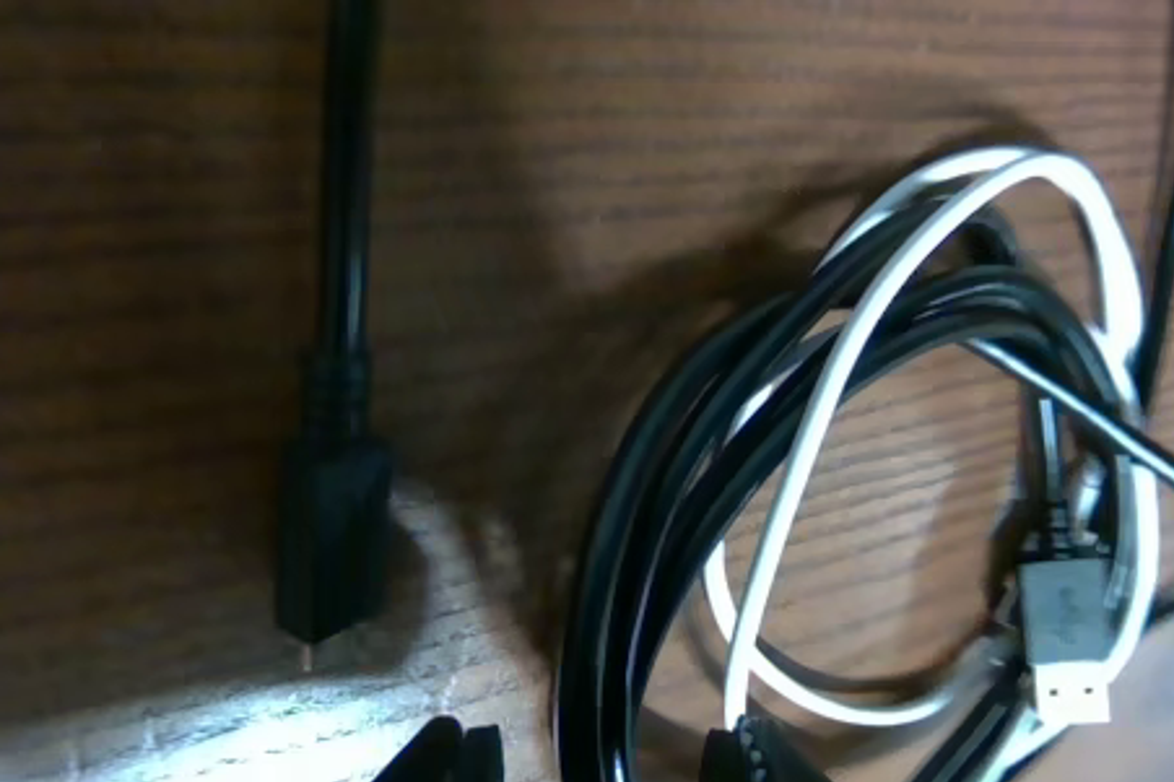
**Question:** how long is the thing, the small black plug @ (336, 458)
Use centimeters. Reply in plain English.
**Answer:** The physical length of the small black plug @ (336, 458) comes to roughly 2.9 cm.

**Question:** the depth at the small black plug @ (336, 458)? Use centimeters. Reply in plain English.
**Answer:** From the viewpoint of this photo, the small black plug @ (336, 458) is 8.6 cm away.

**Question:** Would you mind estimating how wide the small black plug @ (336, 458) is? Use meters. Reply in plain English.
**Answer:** A gripper closing on the small black plug @ (336, 458) needs an opening of about 0.011 m.

